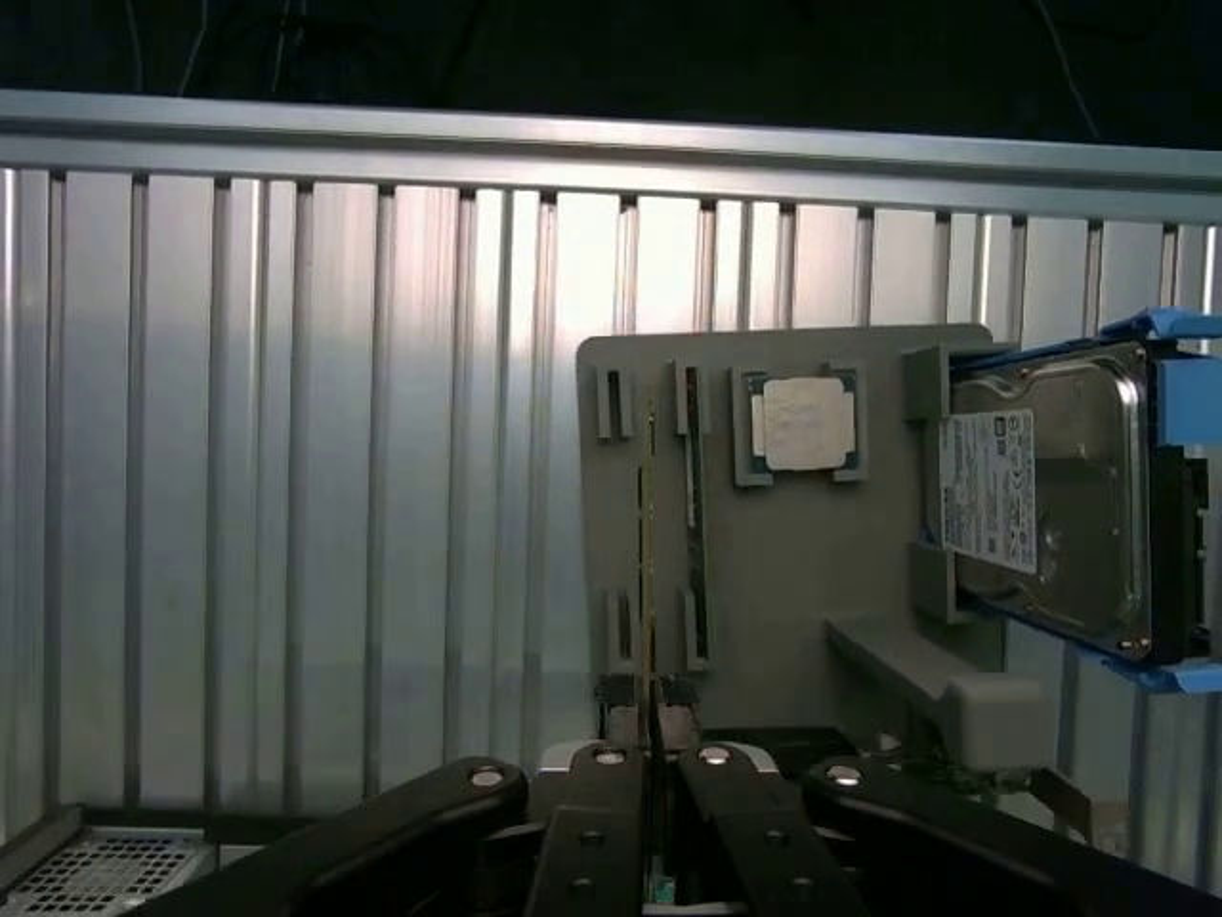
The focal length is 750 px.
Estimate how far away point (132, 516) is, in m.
0.37
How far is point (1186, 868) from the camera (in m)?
0.39
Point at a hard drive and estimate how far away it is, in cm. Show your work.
Position in the image: (1072, 514)
Opposite edges: (1071, 349), (1075, 639)
Size in pixels = √((1075 - 1071)² + (639 - 349)²) = 290 px
Physical size ≈ 10.0 cm
Distance from the camera = focal length × physical size / size in pixels = 750 × 10.0 / 290 = 25.9 cm
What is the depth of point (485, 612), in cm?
37.3
